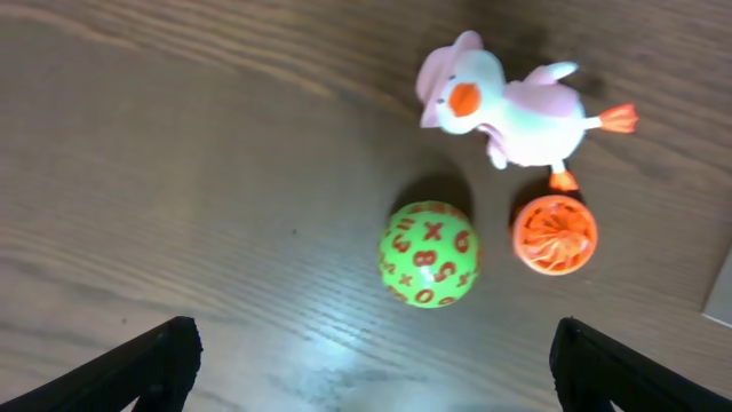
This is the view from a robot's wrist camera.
Checking the surface at (408, 184) against the green ball seen at (429, 252), the one with less depth is the green ball seen at (429, 252).
The camera is separated from the surface at (141, 163) by 28.8 cm.
Measured from the camera, the orange ball seen at (554, 234) is 23.6 cm away.
The surface at (336, 74) appears at a camera distance of 27.2 cm.
